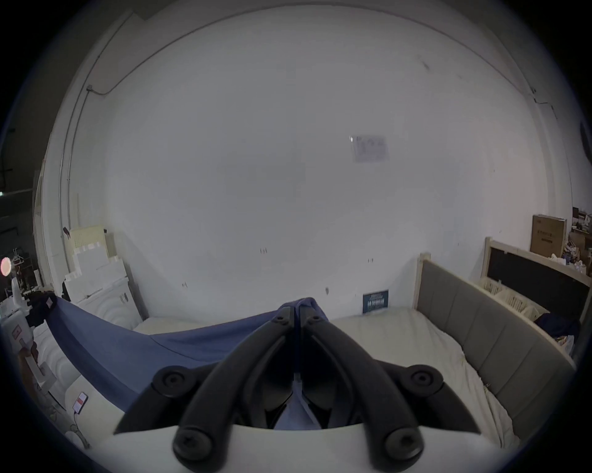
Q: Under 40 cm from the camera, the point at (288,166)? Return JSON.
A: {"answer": false}
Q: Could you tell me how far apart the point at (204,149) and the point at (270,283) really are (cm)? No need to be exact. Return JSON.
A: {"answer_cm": 93}
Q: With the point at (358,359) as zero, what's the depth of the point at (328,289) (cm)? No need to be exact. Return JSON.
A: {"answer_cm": 94}
